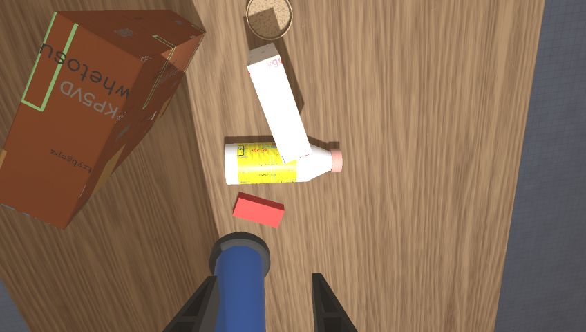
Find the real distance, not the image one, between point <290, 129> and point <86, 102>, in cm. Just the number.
18.9
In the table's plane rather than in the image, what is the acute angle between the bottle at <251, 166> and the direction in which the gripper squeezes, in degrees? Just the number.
2
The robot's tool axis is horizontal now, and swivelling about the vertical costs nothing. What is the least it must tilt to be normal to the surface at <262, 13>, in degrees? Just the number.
90
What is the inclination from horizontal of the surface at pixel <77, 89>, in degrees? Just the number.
0
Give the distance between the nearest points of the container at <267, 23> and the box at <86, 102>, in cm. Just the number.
5.0
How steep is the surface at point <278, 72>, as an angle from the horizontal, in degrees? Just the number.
0
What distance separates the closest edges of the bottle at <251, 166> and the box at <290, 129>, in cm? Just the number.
1.4
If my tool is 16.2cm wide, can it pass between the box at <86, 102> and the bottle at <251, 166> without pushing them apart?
no
